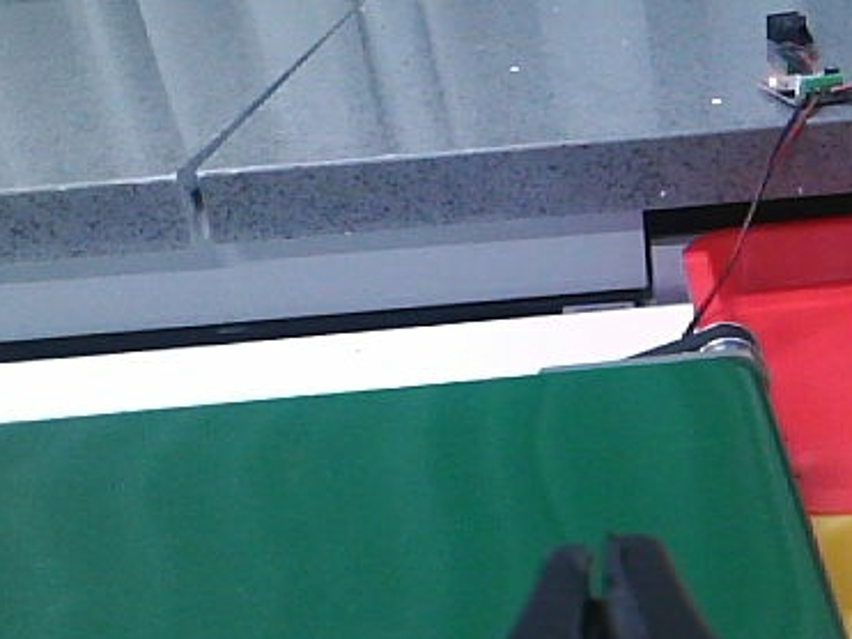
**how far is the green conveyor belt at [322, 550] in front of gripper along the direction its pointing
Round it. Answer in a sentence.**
Depth-wise, along the approach, the green conveyor belt at [322, 550] lies in front of the fingers by 0.18 meters.

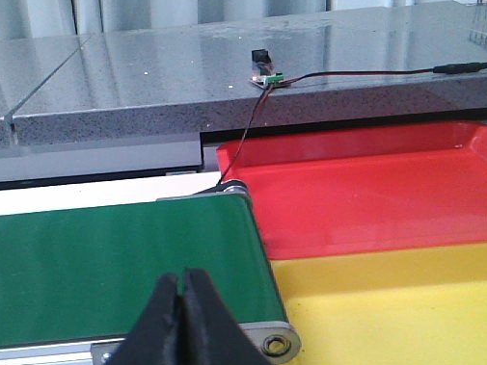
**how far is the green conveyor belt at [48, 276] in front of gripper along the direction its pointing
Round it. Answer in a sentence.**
Depth-wise, along the approach, the green conveyor belt at [48, 276] lies in front of the fingers by 0.18 meters.

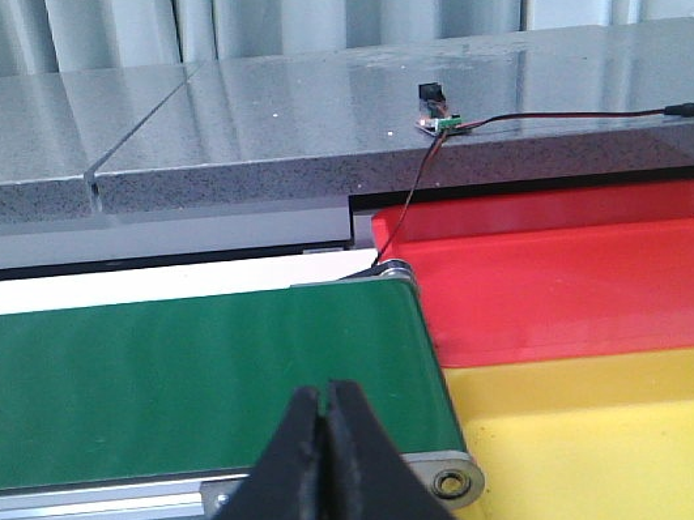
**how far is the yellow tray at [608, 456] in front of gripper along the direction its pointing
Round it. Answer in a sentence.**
Depth-wise, along the approach, the yellow tray at [608, 456] lies in front of the fingers by 0.19 meters.

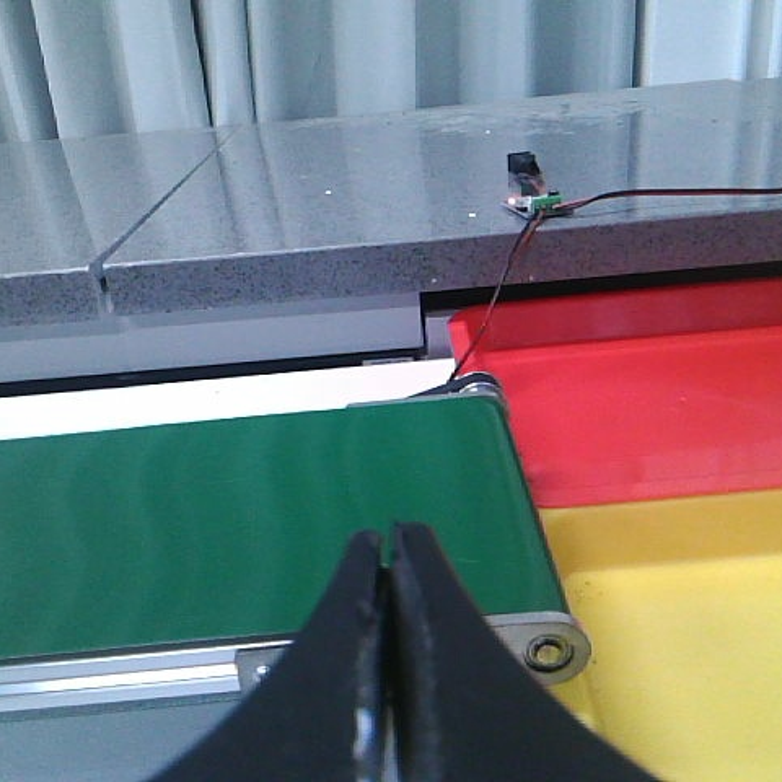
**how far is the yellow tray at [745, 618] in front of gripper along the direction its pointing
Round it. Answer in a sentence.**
Depth-wise, along the approach, the yellow tray at [745, 618] lies in front of the fingers by 0.19 meters.

